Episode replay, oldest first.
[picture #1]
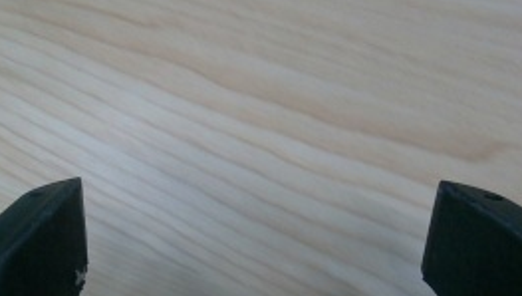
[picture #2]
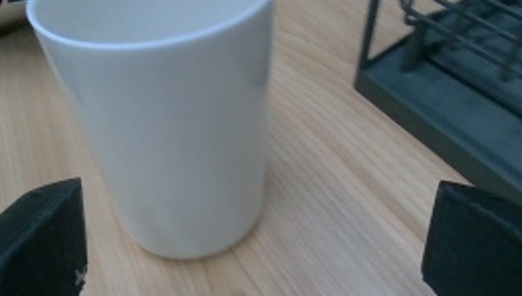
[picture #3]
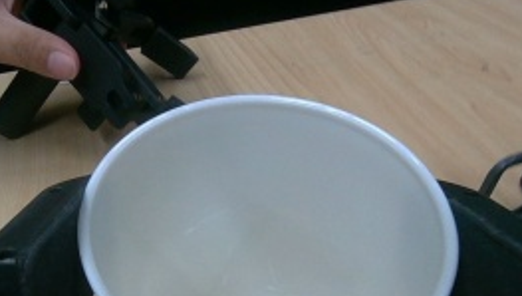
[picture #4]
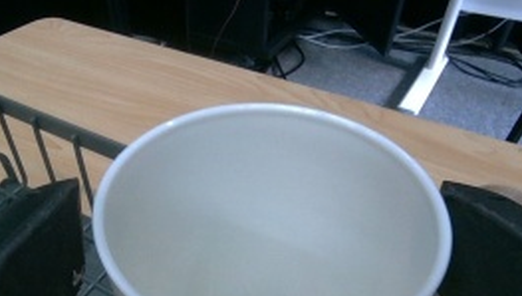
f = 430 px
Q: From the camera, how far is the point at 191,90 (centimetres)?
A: Approximately 42.4 cm.
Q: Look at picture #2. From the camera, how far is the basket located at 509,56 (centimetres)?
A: Approximately 21.4 cm.
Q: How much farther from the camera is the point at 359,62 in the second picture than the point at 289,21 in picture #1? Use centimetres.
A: 6.7 cm.
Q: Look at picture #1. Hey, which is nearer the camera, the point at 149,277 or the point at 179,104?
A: The point at 149,277.
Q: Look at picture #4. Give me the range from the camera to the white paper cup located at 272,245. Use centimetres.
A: Approximately 13.9 cm.
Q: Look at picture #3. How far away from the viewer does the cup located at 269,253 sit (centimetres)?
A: Approximately 14.2 cm.
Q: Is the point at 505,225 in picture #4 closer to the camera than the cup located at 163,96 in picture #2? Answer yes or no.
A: Yes.
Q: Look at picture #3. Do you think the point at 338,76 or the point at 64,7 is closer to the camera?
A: The point at 64,7.
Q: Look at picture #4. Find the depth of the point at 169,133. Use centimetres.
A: Approximately 9.7 cm.
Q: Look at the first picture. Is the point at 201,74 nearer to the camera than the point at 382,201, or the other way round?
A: The point at 382,201.
